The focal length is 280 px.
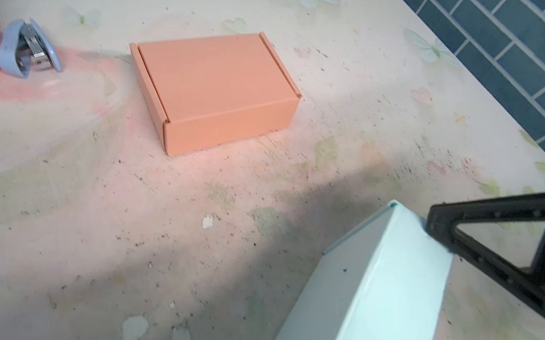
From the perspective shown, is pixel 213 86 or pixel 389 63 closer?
pixel 213 86

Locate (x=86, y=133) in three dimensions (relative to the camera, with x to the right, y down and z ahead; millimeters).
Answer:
(-184, -33, 266)

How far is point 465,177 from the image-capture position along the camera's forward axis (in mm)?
403

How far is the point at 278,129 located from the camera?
34.4 centimetres

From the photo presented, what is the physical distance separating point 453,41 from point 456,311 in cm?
55.1

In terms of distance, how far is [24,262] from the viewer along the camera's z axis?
0.641 feet

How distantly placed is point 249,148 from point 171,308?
173mm

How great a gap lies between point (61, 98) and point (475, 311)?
1.555 ft

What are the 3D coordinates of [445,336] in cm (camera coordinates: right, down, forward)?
(16.5, 15.1, 27.2)

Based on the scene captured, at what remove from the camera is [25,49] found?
271 mm

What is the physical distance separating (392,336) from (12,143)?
1.083 feet

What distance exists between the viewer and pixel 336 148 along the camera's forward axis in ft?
1.17

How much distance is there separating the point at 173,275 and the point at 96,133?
15.6 cm

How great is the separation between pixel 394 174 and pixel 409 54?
0.869 feet

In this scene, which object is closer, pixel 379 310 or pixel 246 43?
pixel 379 310

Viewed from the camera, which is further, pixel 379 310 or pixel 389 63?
pixel 389 63

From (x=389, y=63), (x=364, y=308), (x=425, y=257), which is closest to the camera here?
(x=364, y=308)

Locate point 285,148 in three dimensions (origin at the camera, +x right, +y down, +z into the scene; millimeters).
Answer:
(13, -21, 333)

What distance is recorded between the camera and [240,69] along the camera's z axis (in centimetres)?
31.3

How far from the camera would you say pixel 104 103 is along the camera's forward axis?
290 mm

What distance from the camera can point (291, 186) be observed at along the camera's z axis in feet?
1.01

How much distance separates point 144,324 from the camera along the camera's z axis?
0.20 meters

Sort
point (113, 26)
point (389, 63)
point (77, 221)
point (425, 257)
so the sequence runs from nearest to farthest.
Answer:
point (425, 257)
point (77, 221)
point (113, 26)
point (389, 63)
